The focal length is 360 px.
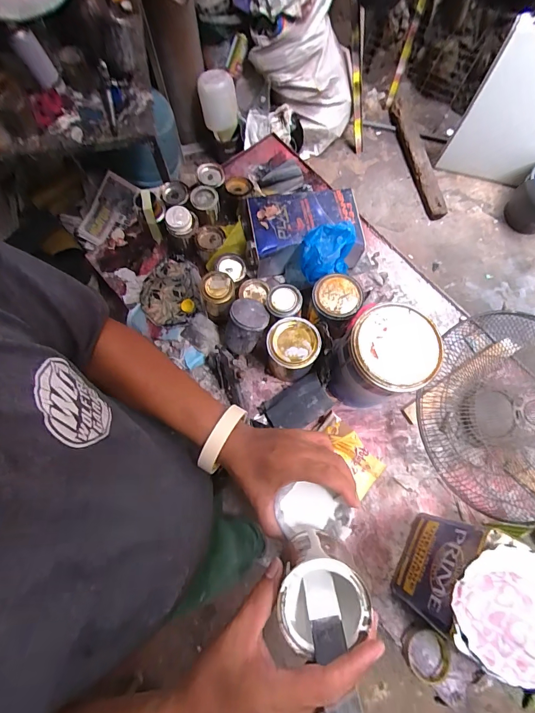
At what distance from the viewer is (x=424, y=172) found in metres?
1.840

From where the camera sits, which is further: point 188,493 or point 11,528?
point 188,493

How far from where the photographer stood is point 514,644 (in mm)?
463

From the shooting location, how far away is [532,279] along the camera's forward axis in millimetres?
1752

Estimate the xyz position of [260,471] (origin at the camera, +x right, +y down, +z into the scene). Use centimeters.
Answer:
(-0.7, 12.1, 37.6)

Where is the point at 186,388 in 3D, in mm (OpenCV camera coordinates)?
(-99, 39, 433)

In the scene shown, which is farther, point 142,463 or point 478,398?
point 478,398

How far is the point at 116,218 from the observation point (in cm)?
140.1

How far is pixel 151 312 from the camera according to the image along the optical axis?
2.749 feet

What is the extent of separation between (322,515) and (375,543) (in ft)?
1.420

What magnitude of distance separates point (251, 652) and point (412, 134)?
2277 mm

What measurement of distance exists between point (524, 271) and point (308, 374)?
5.338 feet

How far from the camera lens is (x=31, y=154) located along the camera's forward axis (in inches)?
37.86

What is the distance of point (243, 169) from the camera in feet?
3.214

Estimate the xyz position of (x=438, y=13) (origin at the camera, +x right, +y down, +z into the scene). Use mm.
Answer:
(878, -1768, 1834)

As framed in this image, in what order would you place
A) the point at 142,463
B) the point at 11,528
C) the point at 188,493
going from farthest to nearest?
the point at 188,493, the point at 142,463, the point at 11,528

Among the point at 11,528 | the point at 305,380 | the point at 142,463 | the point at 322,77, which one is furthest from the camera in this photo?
the point at 322,77

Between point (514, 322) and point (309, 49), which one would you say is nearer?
point (514, 322)

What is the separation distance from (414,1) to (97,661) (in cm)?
266.6

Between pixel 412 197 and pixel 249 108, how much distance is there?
0.917 meters

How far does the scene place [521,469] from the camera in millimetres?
776

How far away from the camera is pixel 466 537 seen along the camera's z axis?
55.6 cm

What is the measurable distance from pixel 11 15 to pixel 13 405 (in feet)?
3.442
